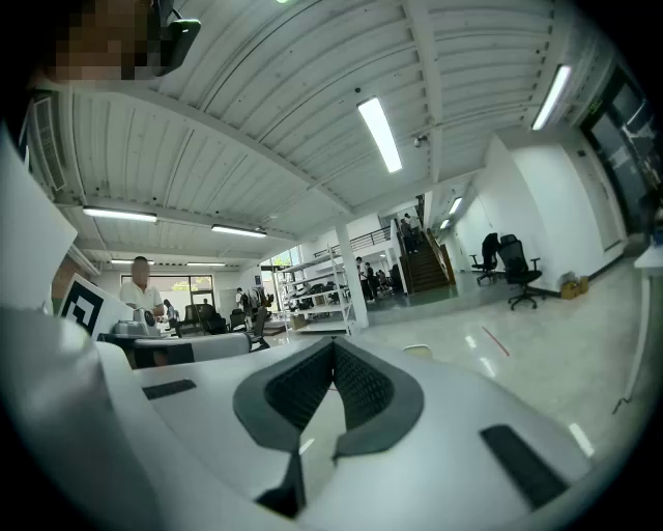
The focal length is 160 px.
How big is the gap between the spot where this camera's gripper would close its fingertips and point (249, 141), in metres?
2.16

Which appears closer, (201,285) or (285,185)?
(285,185)

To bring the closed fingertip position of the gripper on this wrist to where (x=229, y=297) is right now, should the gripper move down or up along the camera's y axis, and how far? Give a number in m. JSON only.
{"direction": "down", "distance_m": 1.230}

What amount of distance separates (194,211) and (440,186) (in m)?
4.96

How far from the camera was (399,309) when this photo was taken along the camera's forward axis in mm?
3227

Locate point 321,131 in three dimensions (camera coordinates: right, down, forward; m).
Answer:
(-0.137, -1.618, 1.584)

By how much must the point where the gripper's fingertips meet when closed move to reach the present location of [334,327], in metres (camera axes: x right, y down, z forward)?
(0.035, 1.406, 3.320)

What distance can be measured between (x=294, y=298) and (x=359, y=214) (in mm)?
2728

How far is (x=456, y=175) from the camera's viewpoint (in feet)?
8.21

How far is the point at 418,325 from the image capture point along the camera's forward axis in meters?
2.64

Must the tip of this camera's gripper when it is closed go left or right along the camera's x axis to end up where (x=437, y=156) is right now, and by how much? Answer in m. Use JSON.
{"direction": "right", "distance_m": 1.732}

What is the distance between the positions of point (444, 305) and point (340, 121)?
3.56 m

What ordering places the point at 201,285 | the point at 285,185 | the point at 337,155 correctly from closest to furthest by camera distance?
the point at 337,155 < the point at 285,185 < the point at 201,285

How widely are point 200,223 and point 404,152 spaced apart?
3836 mm

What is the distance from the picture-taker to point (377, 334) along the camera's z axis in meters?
2.81

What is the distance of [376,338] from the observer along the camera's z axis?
2.60 metres

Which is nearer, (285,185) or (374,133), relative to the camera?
(374,133)

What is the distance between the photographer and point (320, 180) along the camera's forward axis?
2314 millimetres

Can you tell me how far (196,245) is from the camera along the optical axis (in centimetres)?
348.1

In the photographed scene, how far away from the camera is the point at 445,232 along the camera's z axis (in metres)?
5.47

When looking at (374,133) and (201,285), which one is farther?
(201,285)

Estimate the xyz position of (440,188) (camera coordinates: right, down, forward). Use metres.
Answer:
(2.439, -1.697, 2.936)

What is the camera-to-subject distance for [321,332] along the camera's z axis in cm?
378.4

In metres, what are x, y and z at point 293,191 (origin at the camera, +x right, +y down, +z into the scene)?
(-0.709, -1.303, 2.649)

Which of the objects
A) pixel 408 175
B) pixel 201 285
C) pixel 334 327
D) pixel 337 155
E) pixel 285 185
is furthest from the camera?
pixel 201 285

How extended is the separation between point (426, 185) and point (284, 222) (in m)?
3.40

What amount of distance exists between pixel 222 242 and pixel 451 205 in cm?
707.1
